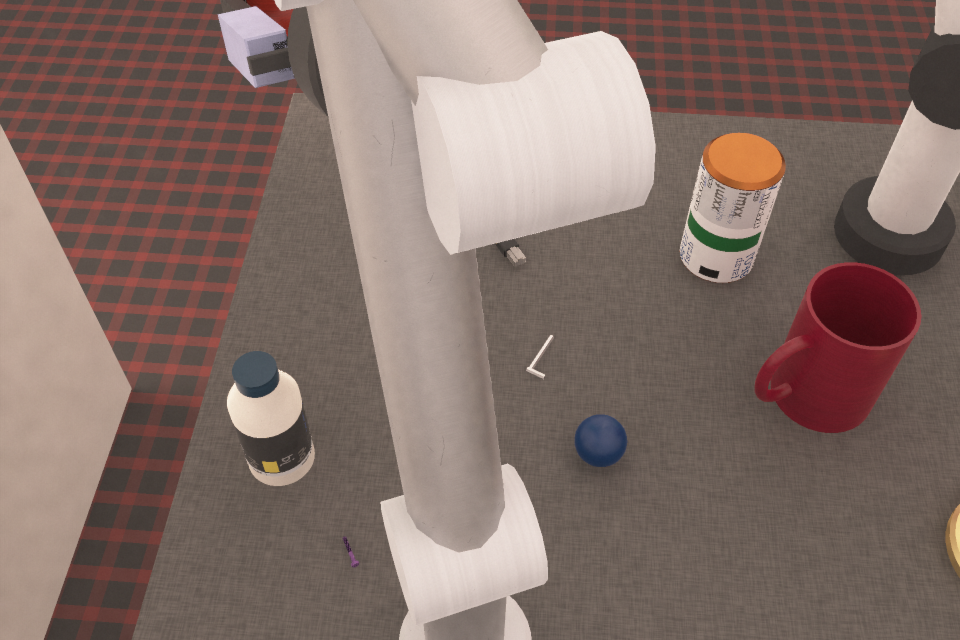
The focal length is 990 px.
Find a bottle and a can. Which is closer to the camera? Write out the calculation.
Bottle: pixel (270, 420), depth ~ 68.1 cm
Can: pixel (731, 206), depth ~ 79.1 cm
Comparison: 68.1 < 79.1
Closer to the camera: bottle
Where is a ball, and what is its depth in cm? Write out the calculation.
Position in the image: (600, 440)
Opposite edges: (574, 440), (626, 440)
Size in the image = 626 - 574 = 52 px
True size ~ 3.8 cm
Depth = focal length * true size / size in the image = 990 * 3.8 / 52 = 72.3 cm
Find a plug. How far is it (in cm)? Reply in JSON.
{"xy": [511, 252], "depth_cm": 87.9}
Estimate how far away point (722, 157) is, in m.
0.791
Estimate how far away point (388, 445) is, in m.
0.769
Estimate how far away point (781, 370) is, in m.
0.774
